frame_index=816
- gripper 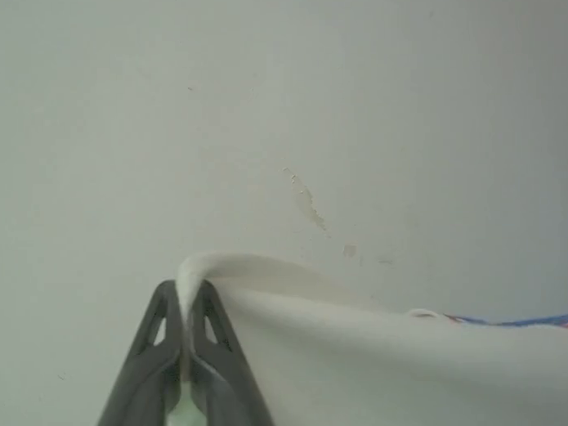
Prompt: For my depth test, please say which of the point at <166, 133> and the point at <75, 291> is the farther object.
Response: The point at <166, 133>

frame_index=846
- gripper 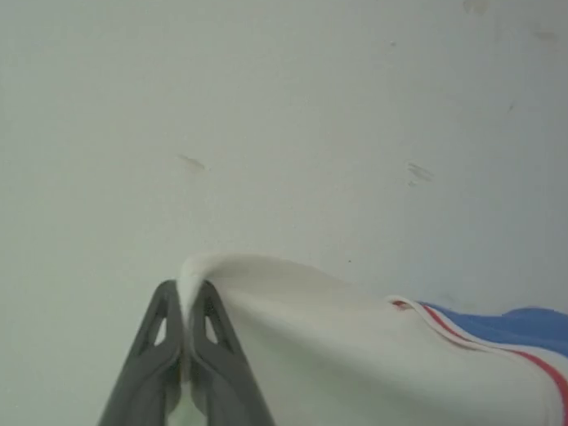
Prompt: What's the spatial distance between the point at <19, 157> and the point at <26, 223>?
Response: 4.4 cm

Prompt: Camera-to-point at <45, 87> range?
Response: 25.1 cm

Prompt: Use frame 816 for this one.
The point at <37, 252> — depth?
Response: 37.0 cm

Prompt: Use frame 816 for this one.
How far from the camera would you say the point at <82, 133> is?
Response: 40.5 cm

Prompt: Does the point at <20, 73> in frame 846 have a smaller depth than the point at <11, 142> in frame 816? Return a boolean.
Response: True

